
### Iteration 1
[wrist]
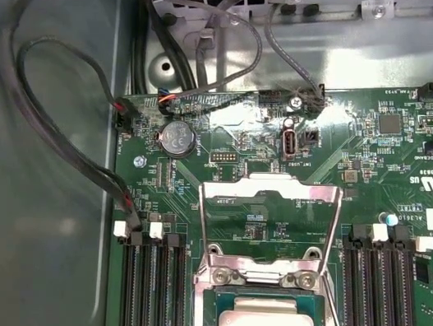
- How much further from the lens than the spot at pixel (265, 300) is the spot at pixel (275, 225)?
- 3.2 centimetres
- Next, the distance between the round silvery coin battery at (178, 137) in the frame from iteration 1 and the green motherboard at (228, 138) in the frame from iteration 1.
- 3.0 centimetres

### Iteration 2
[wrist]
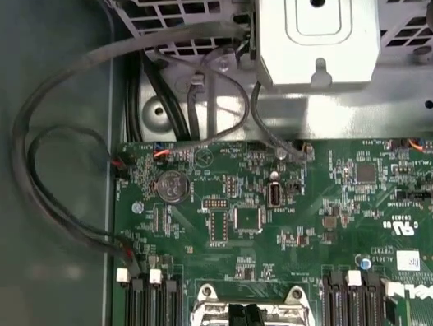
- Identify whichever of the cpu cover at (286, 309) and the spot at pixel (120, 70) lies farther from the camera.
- the spot at pixel (120, 70)
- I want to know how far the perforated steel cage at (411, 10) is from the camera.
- 17.7 centimetres
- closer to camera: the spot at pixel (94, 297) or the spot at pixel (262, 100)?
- the spot at pixel (94, 297)

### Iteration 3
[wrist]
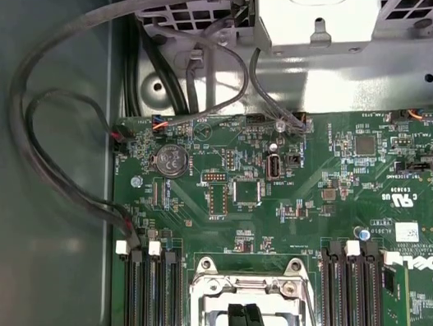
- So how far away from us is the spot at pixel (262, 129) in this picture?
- 21.2 centimetres

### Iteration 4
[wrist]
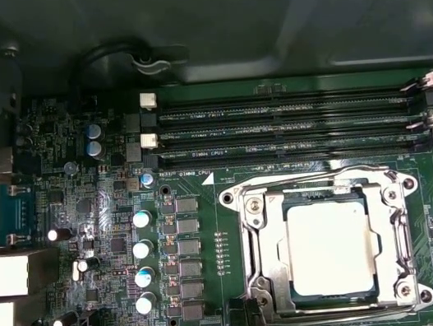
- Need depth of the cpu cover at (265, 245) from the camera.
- 16.1 centimetres
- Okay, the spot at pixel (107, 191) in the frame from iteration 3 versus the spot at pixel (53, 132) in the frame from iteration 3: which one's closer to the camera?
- the spot at pixel (53, 132) in the frame from iteration 3
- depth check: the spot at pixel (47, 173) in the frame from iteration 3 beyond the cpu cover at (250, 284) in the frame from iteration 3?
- no
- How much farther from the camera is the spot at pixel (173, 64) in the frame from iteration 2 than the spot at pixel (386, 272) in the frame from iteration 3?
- 5.7 centimetres
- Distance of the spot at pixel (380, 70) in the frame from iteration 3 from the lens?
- 22.4 centimetres
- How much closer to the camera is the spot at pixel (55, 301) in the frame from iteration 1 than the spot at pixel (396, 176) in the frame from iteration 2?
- 6.3 centimetres
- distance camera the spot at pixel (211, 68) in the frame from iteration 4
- 16.9 centimetres
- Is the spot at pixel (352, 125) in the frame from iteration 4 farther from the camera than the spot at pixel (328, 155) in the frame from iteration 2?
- no
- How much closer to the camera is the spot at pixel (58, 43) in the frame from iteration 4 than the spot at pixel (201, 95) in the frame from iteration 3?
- 10.5 centimetres
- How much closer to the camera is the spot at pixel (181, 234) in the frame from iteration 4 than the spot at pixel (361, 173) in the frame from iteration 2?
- 4.4 centimetres
